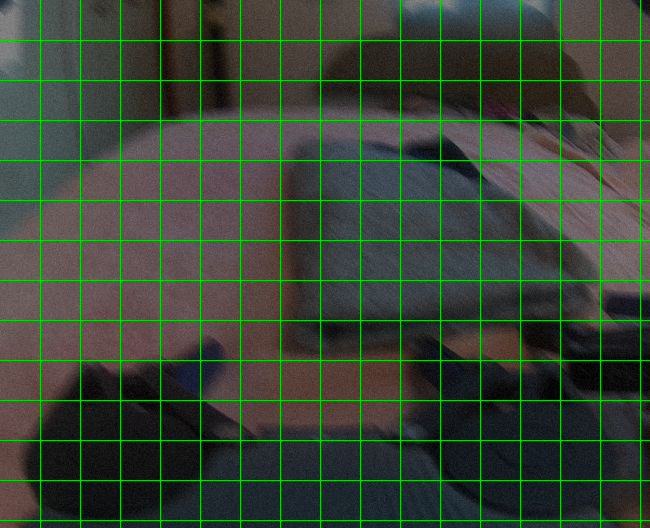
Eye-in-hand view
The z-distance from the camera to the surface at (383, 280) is 15.5 cm.
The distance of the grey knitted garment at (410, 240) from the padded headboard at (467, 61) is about 151.9 cm.
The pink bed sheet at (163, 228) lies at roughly 23.5 cm from the camera.
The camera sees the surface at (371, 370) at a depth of 13.9 cm.
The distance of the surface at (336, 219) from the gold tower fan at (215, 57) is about 117.0 cm.
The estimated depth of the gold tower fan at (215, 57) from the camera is 92.4 cm.
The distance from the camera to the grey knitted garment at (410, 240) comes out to 17.9 cm.
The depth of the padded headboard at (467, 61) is 110.1 cm.
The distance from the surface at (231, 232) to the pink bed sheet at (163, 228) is 6.6 cm.
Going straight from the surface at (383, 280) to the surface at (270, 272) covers 7.4 cm.
